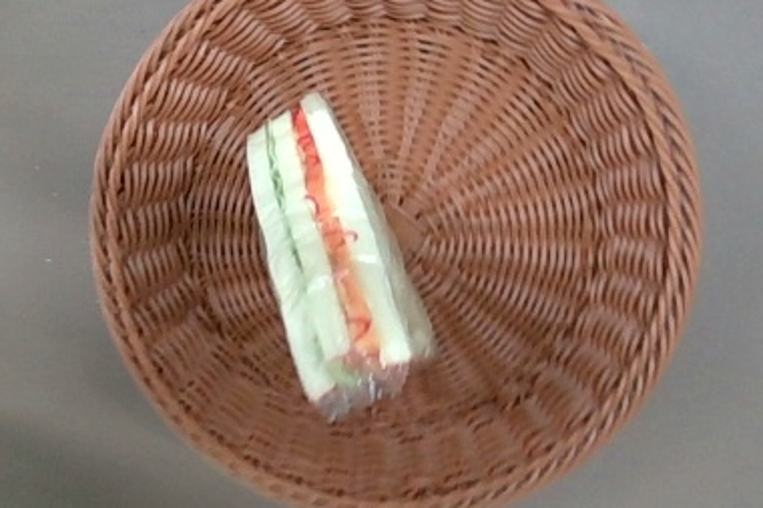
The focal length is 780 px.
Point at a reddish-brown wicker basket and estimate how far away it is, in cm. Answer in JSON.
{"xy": [561, 187], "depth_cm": 39.9}
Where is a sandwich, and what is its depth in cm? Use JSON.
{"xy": [336, 270], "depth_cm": 32.8}
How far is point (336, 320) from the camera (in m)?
0.32
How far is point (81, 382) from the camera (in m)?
0.46
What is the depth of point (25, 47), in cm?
41.4
